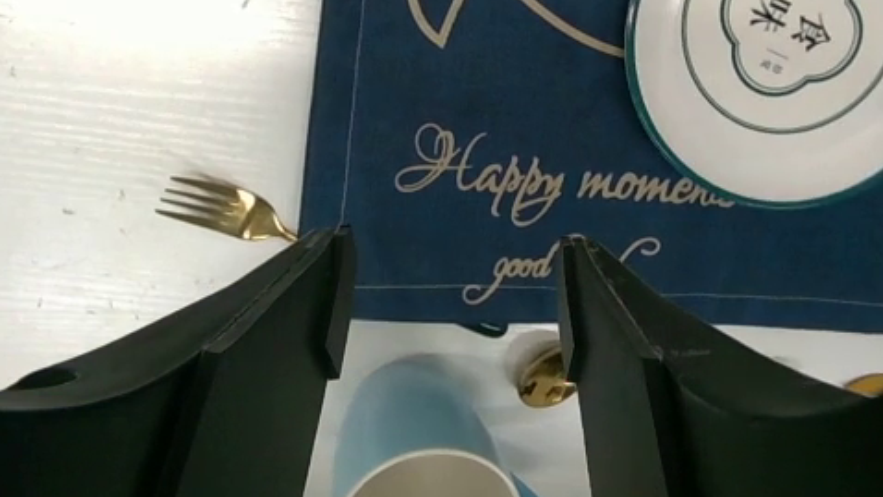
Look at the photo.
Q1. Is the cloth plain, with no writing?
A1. No, it has lettering on it.

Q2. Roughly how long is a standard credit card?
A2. About 8.5 centimeters

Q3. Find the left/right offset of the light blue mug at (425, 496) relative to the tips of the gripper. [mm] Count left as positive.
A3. 19

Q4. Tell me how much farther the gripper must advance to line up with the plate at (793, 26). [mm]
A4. 233

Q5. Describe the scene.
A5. A dark blue cloth with decorative lettering lies on a white surface, with a white, green-rimmed plate on it at the upper right. A gold fork is on the left, and a light blue cup and a shiny gold utensil are near the bottom. Two black gripper fingers reach in from the lower corners.

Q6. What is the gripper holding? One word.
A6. Nothing

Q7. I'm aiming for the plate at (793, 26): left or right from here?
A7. right

